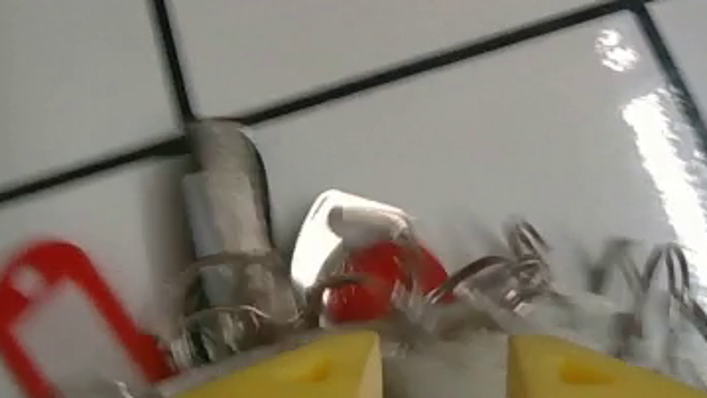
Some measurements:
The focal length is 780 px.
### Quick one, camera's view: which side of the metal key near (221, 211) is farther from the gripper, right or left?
left

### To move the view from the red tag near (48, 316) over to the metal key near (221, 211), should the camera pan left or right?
right

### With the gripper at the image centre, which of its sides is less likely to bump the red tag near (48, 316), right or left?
right

